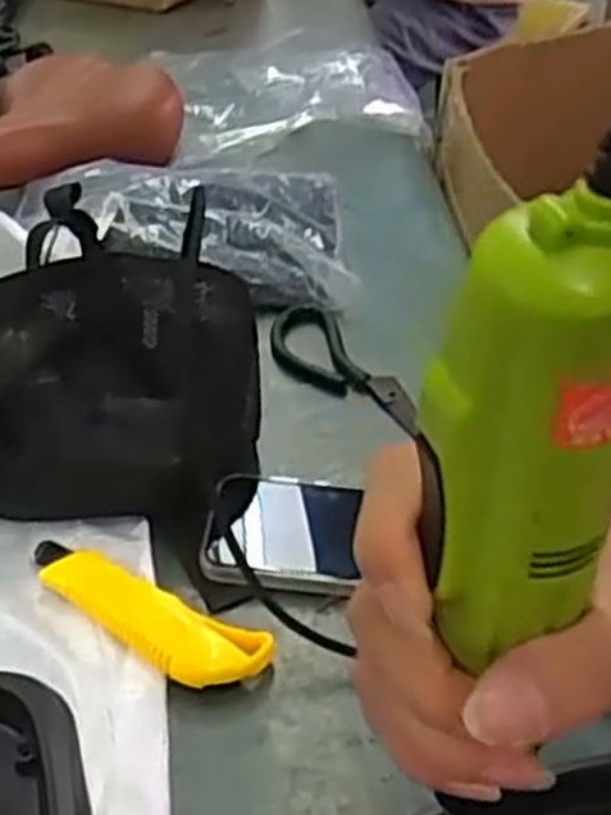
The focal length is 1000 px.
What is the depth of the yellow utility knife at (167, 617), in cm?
52.9
